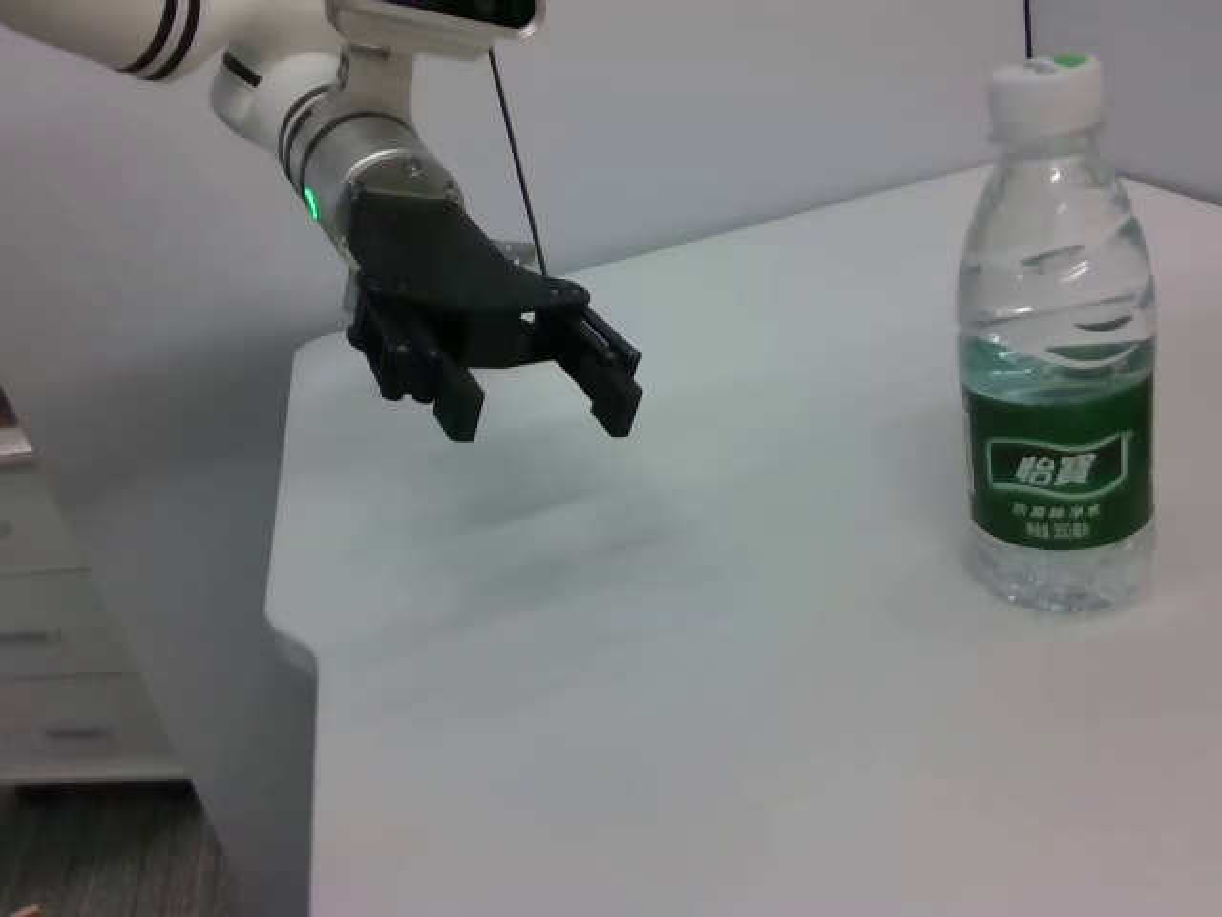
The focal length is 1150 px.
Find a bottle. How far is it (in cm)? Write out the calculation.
Pixel: (1054, 276)
Edges: (1055, 58), (1055, 610)
Span in the image = 610 − 58 = 552 px
Physical span ≈ 17.9 cm
Depth = focal length × physical span ÷ span in the image = 1150 × 17.9 ÷ 552 = 37.3 cm
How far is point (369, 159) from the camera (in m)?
0.45
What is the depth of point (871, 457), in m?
0.53
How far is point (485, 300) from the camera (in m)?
0.40
